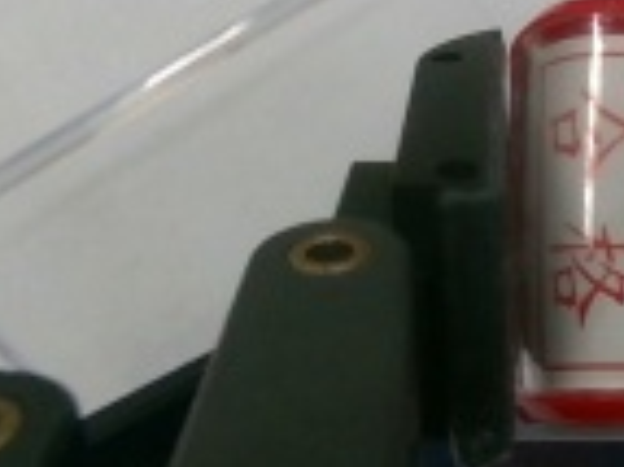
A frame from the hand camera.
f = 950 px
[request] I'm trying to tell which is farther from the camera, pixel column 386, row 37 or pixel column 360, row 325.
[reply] pixel column 386, row 37
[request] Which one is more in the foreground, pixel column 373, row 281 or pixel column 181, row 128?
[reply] pixel column 373, row 281
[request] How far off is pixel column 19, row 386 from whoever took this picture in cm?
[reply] 7.3
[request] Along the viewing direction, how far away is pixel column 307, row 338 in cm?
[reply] 7.1
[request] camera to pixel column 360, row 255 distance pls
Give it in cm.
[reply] 8.1
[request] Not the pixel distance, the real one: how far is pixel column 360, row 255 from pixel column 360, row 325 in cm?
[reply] 1.0
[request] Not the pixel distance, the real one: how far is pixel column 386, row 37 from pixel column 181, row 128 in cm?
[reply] 6.3
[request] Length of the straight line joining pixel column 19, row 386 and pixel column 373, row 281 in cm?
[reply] 2.6
